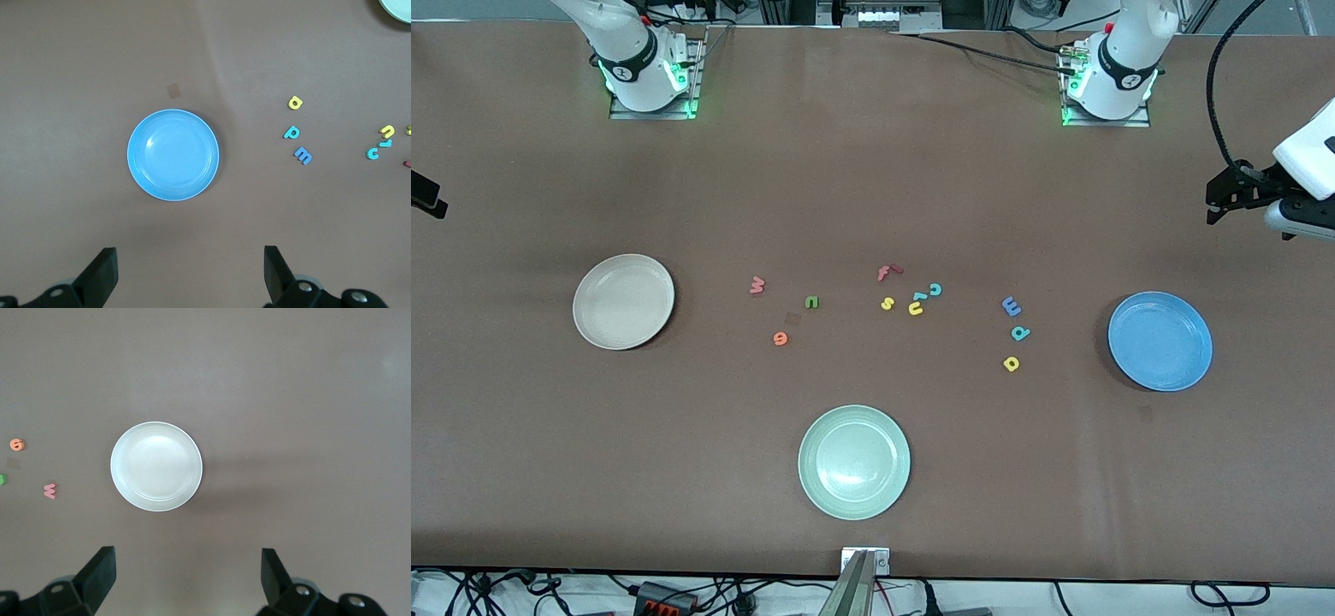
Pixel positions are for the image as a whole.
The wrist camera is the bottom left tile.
The beige plate seen at (156, 467) — depth (mm)?
Answer: 555 mm.
Tell me the width of the beige plate seen at (156, 467) in the real world. Use mm.
Answer: 198 mm.
